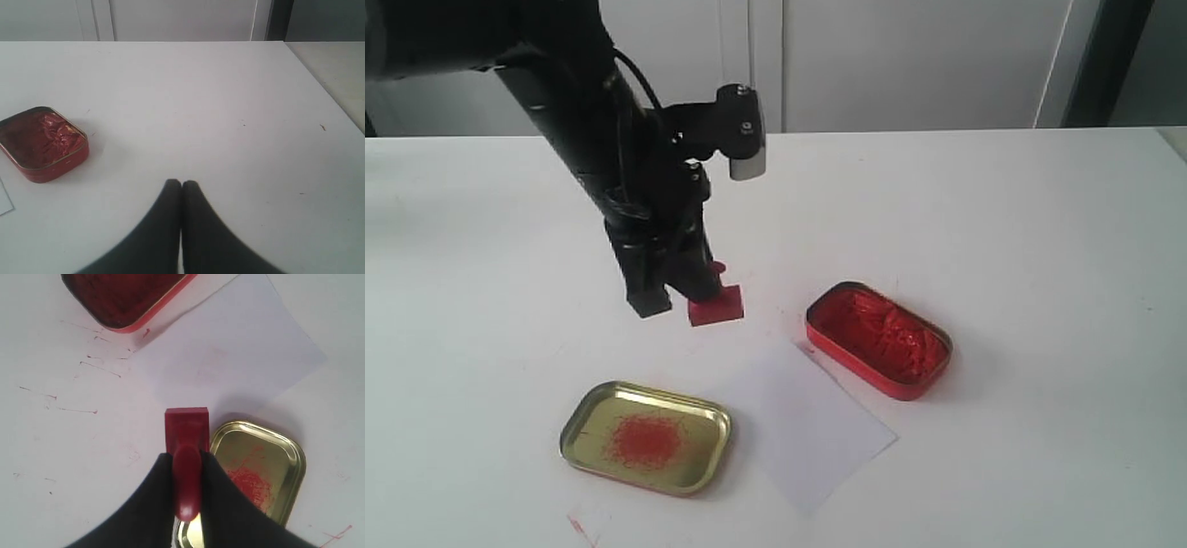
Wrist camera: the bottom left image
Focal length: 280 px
Prompt: Roughly how far is the red stamp at [185, 429] from the white paper at [228, 356] in the actual scene?
Response: approx. 5.5 inches

Prompt: Let me know the depth of the red stamp at [185, 429].
Response: approx. 5.0 inches

Prompt: What is the distance between the camera and the red oval ink tin at [123, 300]?
Response: approx. 9.8 inches

Prompt: how far is it the gold lid at [259, 468] to the red oval ink tin at [123, 300]
Response: approx. 7.5 inches

Prompt: Quick check: how far is the spot at pixel [146, 455] from the spot at pixel [16, 315]?
Response: approx. 7.0 inches

Prompt: What's the z-distance of the white paper at [228, 356] from the camera?
Response: approx. 9.9 inches

Prompt: I want to know how far the spot at pixel [28, 529] is from the camera.
Response: approx. 10.6 inches

Prompt: please estimate depth for the gold lid at [259, 468]
Response: approx. 9.7 inches

